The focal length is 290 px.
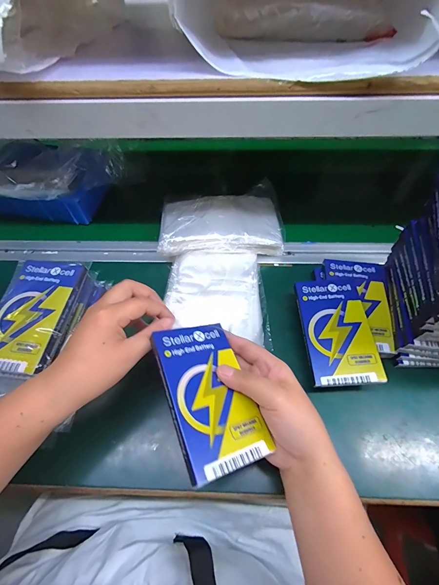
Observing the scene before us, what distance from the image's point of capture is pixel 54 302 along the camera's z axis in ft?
1.069

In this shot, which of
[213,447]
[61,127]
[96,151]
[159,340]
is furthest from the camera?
[96,151]

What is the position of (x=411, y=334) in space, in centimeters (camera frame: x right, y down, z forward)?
(21.7, 4.7, 32.7)

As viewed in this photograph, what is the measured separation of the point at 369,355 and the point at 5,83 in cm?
47.6

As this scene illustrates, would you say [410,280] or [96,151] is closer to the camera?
[410,280]

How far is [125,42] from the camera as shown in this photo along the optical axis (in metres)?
0.442

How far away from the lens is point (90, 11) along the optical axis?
0.385 metres

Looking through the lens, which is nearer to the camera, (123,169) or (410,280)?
(410,280)

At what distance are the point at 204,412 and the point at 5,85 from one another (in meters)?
0.373

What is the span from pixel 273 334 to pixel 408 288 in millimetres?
169

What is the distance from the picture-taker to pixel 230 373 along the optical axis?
0.894ft

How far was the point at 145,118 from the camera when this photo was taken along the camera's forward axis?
12.30 inches

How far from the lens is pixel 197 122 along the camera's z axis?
1.033 feet

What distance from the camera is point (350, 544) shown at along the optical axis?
0.228m

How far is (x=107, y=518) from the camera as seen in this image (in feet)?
1.164

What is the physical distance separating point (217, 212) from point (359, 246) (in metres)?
0.234

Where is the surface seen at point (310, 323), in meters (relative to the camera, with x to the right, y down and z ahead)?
(0.111, 0.038, 0.354)

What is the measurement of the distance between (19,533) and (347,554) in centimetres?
41.1

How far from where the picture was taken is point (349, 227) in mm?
499

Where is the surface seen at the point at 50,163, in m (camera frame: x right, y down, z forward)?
(-0.253, -0.194, 0.434)

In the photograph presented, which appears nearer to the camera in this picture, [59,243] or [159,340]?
[159,340]

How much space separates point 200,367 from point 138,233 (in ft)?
1.042

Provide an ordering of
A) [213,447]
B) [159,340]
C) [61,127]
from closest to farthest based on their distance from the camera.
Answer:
1. [213,447]
2. [159,340]
3. [61,127]
